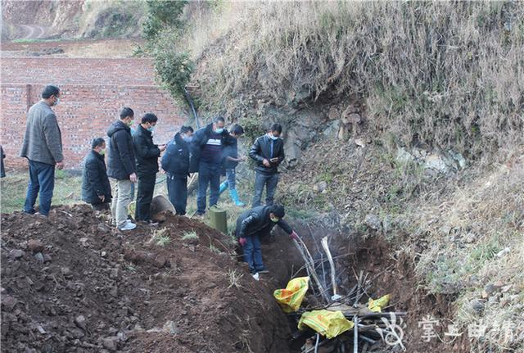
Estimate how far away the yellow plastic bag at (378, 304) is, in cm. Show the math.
Opposite edges: (367, 304), (390, 298)
Real size ~ 33.4 cm
Apparent size = sqrt((390 - 367)**2 + (304 - 298)**2) = 24 px
Focal length ~ 580 px
Distance = focal length * real size / apparent size = 580 * 33.4 / 24 = 807.2 cm
